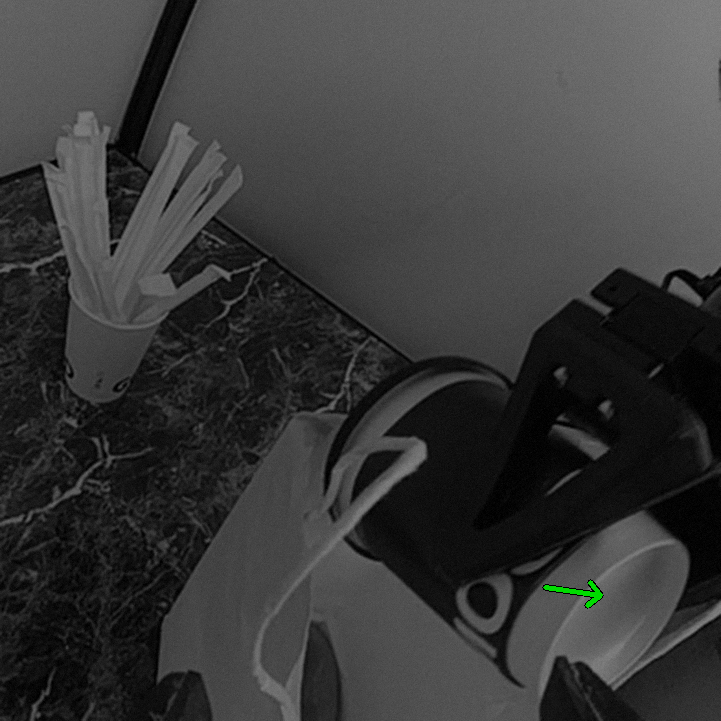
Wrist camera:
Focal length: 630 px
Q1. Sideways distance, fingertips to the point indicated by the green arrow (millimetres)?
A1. My estimate is 60 mm to the right.

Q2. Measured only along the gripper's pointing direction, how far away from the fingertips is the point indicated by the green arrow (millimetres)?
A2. 53 mm forward.

